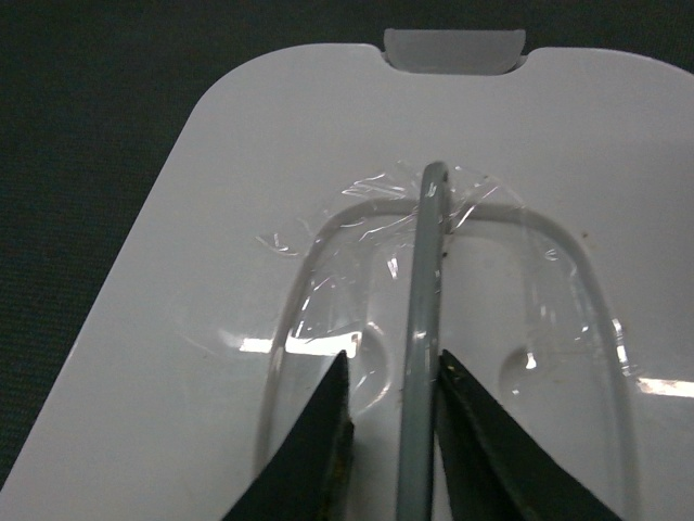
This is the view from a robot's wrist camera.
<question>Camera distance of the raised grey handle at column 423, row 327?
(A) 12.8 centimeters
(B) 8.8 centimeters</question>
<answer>(B) 8.8 centimeters</answer>
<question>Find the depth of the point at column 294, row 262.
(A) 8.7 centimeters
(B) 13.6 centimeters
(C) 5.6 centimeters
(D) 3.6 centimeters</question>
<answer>(B) 13.6 centimeters</answer>
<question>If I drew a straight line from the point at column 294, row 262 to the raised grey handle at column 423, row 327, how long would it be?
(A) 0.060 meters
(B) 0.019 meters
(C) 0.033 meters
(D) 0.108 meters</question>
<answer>(A) 0.060 meters</answer>
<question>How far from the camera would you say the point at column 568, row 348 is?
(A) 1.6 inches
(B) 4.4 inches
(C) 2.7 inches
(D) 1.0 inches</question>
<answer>(B) 4.4 inches</answer>
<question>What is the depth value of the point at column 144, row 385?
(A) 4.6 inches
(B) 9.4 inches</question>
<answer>(A) 4.6 inches</answer>
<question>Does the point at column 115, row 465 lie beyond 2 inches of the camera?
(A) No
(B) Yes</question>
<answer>(B) Yes</answer>
